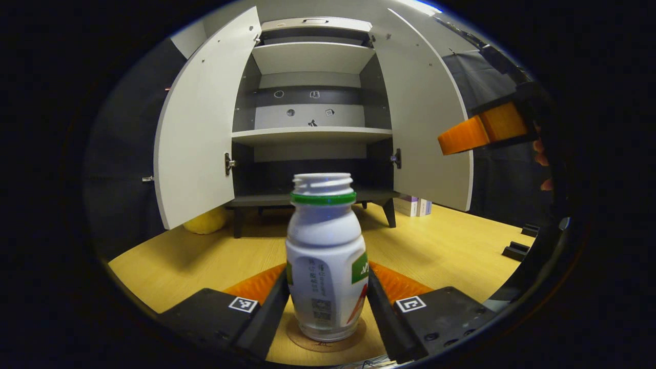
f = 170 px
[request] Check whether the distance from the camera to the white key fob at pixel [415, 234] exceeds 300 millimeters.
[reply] I can't answer that: there isn't a white key fob in the photo.
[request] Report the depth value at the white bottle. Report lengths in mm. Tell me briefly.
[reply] About 81 millimeters.
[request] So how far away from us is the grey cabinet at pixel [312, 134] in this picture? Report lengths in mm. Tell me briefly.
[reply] That's 443 millimeters.
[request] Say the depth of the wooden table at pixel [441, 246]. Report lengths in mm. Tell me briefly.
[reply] The wooden table at pixel [441, 246] sits about 333 millimeters away.
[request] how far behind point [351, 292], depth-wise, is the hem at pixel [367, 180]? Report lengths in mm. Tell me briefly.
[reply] I can't tell, because I don't see any hem.
